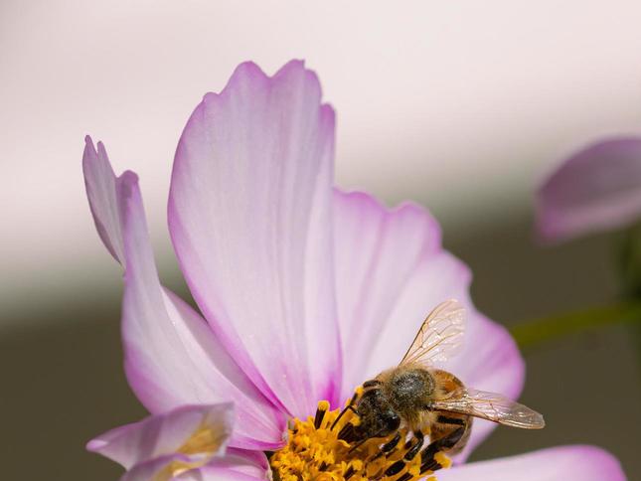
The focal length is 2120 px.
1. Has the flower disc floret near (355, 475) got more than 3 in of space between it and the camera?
yes
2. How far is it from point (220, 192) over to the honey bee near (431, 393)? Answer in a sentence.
The straight-line distance between point (220, 192) and the honey bee near (431, 393) is 1.0 in.
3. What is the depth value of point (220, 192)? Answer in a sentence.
The depth of point (220, 192) is 6.2 in.
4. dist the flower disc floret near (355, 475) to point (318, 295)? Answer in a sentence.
The real-world distance between the flower disc floret near (355, 475) and point (318, 295) is approximately 0.6 in.
